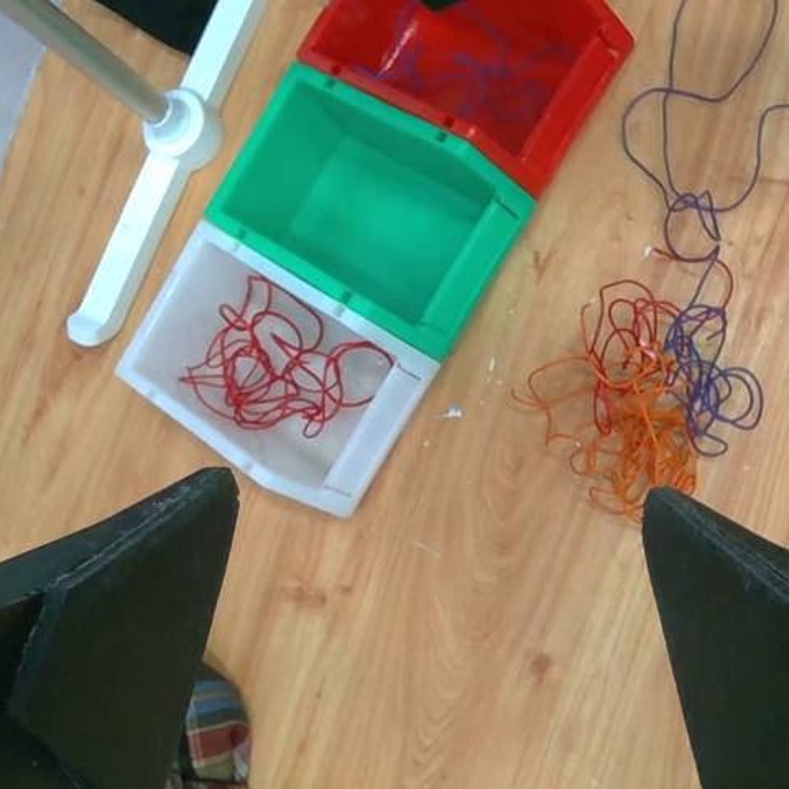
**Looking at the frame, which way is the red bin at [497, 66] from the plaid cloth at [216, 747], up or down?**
up

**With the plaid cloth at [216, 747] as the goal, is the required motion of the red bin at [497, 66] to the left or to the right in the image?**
left

